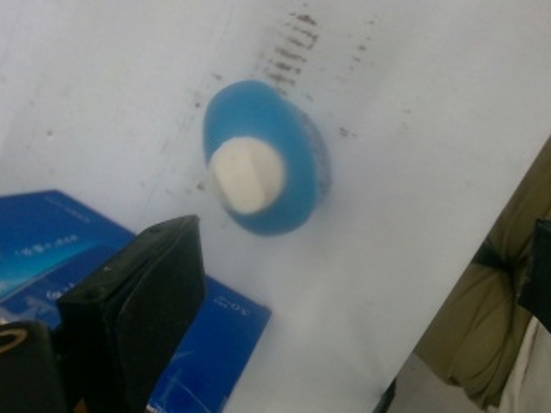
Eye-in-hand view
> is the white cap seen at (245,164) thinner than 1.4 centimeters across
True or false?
False.
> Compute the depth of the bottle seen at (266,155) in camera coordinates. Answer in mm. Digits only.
159
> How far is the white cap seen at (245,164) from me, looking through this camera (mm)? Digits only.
154
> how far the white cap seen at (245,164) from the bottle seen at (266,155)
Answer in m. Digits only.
0.010
